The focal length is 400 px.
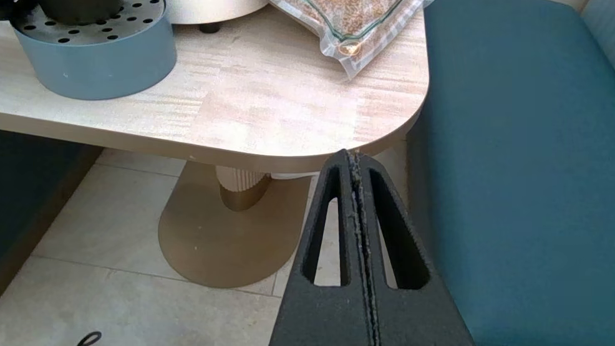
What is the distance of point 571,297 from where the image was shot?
56.4cm

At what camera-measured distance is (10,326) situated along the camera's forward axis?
86.9cm

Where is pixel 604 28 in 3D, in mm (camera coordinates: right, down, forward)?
(805, -390, 1058)

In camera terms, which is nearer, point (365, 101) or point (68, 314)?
point (365, 101)

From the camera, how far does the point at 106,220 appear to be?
106.0cm

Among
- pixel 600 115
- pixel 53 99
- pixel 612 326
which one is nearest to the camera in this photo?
pixel 53 99

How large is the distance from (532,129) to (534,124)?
0.017 meters

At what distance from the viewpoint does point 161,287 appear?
0.947m

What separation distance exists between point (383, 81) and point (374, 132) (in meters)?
0.071

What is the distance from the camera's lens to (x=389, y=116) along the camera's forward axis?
1.077ft

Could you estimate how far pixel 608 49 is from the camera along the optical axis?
1032mm

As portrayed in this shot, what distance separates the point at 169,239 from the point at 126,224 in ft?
0.424

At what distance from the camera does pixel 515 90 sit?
2.874ft

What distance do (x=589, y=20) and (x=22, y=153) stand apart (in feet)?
4.920

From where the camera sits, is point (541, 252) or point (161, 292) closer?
point (541, 252)

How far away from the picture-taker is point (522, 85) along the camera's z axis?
0.887 meters

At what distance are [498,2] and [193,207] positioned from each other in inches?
41.10

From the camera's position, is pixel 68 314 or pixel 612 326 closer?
pixel 612 326

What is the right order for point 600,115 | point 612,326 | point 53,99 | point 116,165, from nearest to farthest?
point 53,99
point 612,326
point 600,115
point 116,165

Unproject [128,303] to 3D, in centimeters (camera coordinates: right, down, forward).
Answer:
(-41.2, 30.2, 91.7)

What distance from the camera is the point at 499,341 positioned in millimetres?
533

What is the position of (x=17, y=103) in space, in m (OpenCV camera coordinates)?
(-0.226, -0.054, 0.312)

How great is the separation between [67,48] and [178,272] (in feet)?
2.531
